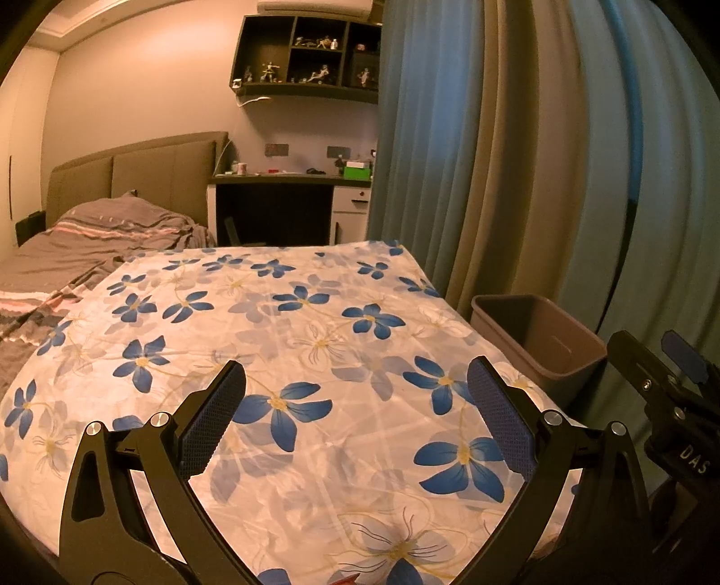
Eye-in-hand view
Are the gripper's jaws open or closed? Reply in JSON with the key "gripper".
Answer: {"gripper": "open"}
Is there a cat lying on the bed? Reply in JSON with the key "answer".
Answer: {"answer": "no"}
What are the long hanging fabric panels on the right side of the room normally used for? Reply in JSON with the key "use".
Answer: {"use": "covering a window to block light and give privacy"}
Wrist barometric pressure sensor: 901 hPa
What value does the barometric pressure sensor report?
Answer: The barometric pressure sensor reports 901 hPa.
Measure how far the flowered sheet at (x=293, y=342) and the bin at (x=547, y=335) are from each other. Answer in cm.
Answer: 52.4 cm
